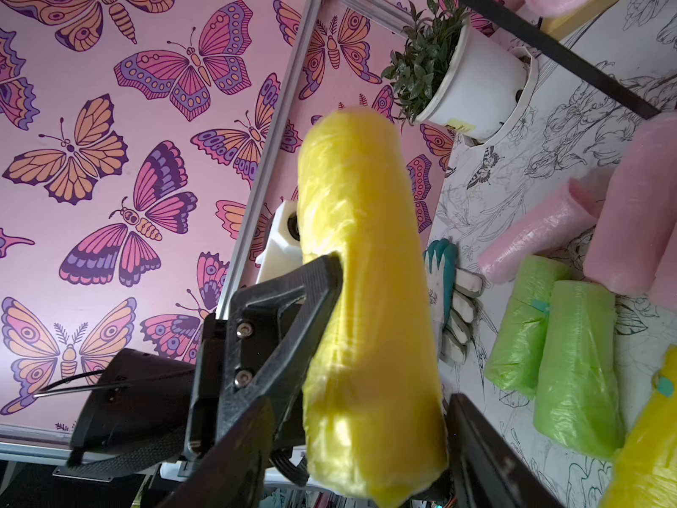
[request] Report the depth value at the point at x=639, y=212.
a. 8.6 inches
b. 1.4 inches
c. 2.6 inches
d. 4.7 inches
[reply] a
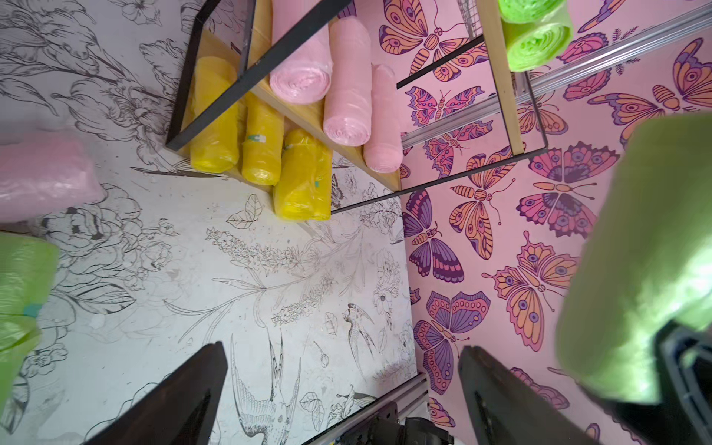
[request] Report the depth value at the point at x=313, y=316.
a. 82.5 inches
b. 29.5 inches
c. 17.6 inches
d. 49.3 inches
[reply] c
